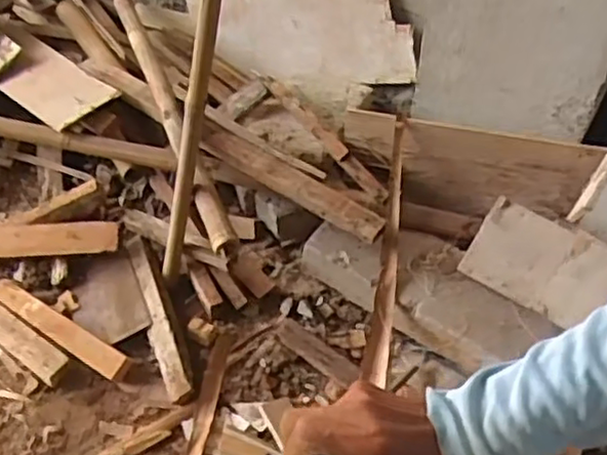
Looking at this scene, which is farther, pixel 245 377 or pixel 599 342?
pixel 245 377

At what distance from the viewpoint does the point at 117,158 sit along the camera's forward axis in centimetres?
160.0

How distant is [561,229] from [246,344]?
665mm

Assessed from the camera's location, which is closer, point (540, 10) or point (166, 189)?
point (540, 10)

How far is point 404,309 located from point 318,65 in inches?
27.75

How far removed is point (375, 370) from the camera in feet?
4.637

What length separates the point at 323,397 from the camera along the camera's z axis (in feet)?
4.690

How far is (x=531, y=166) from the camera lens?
57.96 inches

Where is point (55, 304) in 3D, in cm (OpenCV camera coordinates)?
(-54.6, 17.1, 154.7)

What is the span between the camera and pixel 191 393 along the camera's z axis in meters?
1.393

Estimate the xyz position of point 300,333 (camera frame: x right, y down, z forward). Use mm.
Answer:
(-6, 222, 1489)

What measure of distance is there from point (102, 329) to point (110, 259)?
0.502ft

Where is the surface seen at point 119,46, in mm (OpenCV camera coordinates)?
(-474, -467, 1814)

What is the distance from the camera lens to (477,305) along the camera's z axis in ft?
4.777

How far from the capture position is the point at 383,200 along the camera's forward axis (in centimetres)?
151.4

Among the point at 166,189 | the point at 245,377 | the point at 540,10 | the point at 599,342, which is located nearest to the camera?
the point at 599,342

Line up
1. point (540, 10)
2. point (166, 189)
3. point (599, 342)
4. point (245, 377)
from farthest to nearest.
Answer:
point (166, 189), point (245, 377), point (540, 10), point (599, 342)

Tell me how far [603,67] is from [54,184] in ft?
4.004

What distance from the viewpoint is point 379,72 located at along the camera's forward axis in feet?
5.720

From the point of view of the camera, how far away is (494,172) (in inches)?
59.85

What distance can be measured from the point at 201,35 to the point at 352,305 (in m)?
0.670

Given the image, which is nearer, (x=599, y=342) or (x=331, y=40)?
(x=599, y=342)

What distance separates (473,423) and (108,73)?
149.7 centimetres
